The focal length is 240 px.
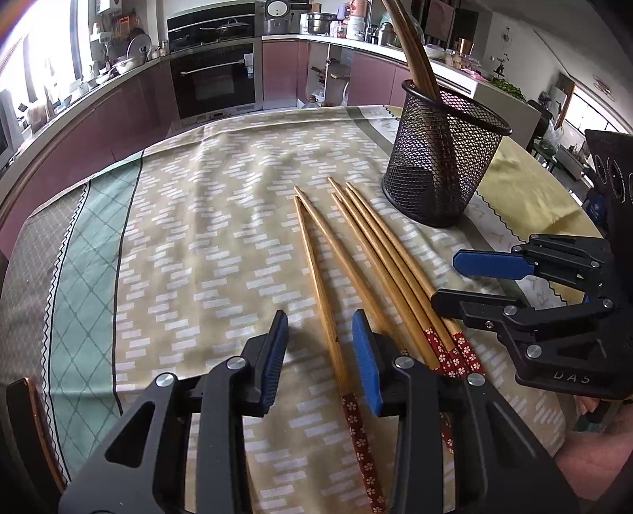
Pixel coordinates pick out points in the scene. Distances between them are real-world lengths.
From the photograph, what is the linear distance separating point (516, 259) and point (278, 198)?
18.1 cm

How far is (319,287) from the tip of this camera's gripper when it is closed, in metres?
0.020

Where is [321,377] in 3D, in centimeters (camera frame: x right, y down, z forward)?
(0.1, 6.2, 11.3)

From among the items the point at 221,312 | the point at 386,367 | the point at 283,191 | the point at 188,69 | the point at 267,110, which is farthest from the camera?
the point at 267,110

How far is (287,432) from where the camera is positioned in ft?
0.308

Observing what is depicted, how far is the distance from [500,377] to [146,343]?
22.1 centimetres

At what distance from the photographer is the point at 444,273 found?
15.7 cm

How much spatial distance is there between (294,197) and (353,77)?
136.3 cm

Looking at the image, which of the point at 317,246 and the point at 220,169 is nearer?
the point at 317,246

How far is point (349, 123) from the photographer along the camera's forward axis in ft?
0.935

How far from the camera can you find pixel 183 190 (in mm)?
188

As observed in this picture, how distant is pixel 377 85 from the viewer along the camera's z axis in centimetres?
95.4

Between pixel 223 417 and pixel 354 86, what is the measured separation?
1519 millimetres

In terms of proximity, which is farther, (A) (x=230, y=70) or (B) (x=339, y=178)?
(A) (x=230, y=70)

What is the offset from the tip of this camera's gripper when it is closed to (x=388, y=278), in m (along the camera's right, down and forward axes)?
(0.043, -0.021, 0.016)

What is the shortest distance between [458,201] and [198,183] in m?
0.221

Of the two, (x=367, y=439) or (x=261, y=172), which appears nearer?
(x=367, y=439)

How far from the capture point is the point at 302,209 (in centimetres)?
18.3

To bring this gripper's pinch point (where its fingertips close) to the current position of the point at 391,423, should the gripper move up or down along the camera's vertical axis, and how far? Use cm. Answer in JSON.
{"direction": "down", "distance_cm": 5.1}

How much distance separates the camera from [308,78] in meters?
1.683

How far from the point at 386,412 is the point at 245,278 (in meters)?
0.111

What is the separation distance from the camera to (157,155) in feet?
0.723

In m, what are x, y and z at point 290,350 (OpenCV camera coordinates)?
(-0.015, 0.049, 0.120)

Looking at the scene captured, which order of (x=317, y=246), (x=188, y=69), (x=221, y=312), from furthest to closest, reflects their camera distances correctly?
1. (x=188, y=69)
2. (x=317, y=246)
3. (x=221, y=312)

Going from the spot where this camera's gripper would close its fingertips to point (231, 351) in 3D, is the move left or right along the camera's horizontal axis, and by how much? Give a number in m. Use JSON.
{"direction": "left", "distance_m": 0.046}

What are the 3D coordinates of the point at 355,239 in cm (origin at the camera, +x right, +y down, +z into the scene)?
(2.5, -1.1, 16.9)

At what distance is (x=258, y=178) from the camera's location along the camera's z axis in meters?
0.201
